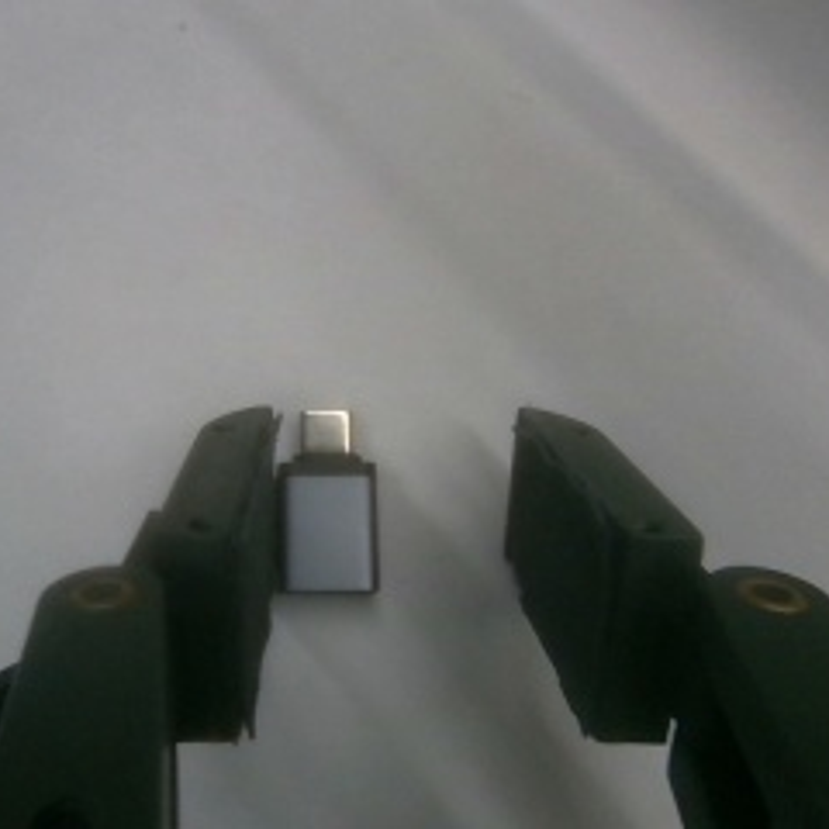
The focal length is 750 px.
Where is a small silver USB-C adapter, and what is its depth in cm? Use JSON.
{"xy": [329, 512], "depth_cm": 10.5}
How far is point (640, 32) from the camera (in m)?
0.135
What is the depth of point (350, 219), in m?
0.125
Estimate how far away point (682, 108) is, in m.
0.131
